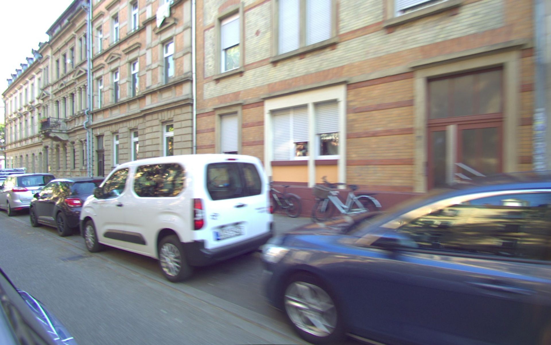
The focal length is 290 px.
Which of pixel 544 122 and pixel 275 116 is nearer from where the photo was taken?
pixel 544 122

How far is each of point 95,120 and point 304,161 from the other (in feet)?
55.7

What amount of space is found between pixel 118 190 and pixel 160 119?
9.90 m

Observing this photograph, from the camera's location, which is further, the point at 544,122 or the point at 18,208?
the point at 18,208

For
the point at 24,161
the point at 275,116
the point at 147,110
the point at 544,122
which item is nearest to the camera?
the point at 544,122

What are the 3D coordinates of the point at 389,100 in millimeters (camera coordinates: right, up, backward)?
(3014, 1749, -7281)

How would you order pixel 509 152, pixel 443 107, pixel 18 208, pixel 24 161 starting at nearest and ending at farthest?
pixel 509 152
pixel 443 107
pixel 18 208
pixel 24 161

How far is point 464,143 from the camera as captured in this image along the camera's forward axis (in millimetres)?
6435

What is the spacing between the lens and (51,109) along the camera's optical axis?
25.7m

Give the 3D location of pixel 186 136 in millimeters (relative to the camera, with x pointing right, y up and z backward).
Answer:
(-3689, 1469, -12484)

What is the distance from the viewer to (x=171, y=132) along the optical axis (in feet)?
49.7

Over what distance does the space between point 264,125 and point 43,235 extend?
703cm

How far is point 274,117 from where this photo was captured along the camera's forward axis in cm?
976

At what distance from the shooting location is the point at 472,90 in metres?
6.32

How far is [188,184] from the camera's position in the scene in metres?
3.83

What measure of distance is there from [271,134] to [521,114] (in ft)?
21.2

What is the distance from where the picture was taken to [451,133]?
6559 mm

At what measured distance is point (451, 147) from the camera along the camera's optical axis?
21.6 ft

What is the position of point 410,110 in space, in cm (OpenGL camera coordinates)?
(339, 144, -696)

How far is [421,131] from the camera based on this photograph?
6.75 metres

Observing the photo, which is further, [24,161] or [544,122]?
[24,161]

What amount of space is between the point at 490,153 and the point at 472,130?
589 millimetres

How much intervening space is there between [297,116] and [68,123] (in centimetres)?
2159
